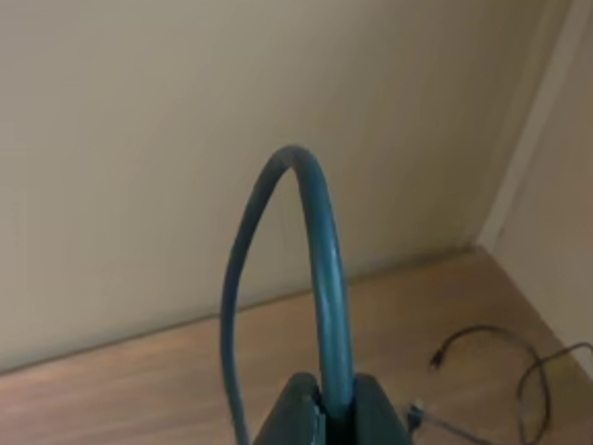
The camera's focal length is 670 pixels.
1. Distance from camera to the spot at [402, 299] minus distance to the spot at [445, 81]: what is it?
0.155 meters.
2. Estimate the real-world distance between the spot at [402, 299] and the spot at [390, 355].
0.089 meters.
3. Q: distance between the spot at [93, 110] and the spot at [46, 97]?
0.039 meters.
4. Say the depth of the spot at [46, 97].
0.538 meters.
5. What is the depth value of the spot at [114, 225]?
0.659 meters.
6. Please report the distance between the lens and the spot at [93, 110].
0.562 meters.
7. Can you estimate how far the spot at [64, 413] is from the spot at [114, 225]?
0.203 meters.
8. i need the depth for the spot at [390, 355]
0.791 meters.
